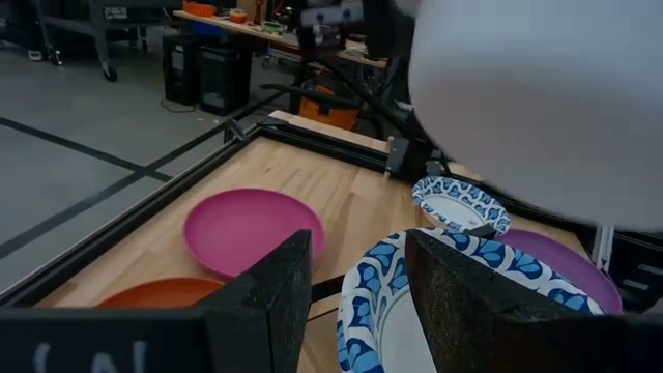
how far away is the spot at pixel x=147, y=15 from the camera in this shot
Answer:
3.40 m
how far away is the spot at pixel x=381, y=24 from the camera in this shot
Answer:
0.22 m
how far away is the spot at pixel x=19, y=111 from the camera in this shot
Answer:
2.33 m
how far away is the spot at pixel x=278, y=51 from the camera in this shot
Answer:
4.56 m
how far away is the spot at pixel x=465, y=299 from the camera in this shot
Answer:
0.07 m
